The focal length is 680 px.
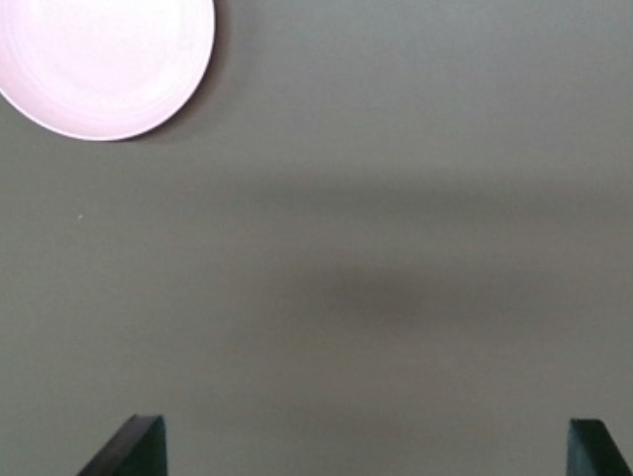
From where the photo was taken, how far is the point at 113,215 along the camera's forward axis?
0.62 metres

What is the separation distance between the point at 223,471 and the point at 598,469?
0.59 m

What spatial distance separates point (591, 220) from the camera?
21.74 inches

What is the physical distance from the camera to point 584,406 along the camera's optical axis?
1.961 feet

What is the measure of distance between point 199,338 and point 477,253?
26.1cm

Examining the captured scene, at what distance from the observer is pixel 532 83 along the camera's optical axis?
53.1cm

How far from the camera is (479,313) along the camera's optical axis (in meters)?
0.59

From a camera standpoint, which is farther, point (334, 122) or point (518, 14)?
point (334, 122)

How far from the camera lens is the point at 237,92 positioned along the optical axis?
22.59 inches

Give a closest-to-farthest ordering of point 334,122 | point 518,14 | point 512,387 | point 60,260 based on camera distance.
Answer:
point 518,14, point 334,122, point 512,387, point 60,260

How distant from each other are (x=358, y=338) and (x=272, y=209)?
0.14 m

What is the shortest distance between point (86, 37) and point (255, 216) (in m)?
0.20

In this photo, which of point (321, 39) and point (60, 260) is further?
point (60, 260)

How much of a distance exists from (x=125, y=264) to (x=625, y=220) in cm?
43.7

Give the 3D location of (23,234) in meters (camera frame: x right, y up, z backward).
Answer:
(-0.256, 0.005, -0.642)

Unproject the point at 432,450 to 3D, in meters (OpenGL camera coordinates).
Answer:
(0.107, -0.194, -0.633)

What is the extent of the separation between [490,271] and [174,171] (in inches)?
11.21

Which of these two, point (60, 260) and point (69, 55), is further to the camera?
point (60, 260)

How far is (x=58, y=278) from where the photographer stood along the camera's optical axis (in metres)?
0.65

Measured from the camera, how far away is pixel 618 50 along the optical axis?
0.51 m

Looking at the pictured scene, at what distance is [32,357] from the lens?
0.67 metres

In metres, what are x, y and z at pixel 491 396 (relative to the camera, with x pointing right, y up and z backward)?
(0.158, -0.142, -0.609)

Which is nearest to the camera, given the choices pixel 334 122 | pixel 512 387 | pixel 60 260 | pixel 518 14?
pixel 518 14
